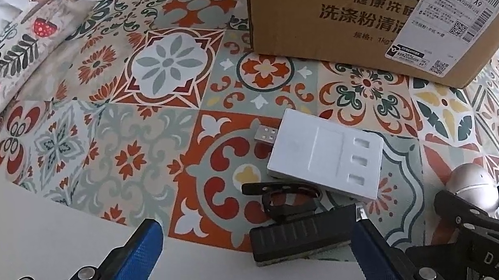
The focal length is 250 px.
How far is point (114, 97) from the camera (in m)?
0.21
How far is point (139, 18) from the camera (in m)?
0.26
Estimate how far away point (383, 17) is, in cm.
15.2
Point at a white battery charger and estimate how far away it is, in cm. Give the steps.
Position in the image: (333, 156)
Endpoints: (255, 135), (380, 168)
Apparent span = sqrt((380 - 255)^2 + (168 - 135)^2) = 129 px
Actual span: about 8.8 cm
Distance = focal length * actual span / apparent span = 250 * 8.8 / 129 = 17.1 cm
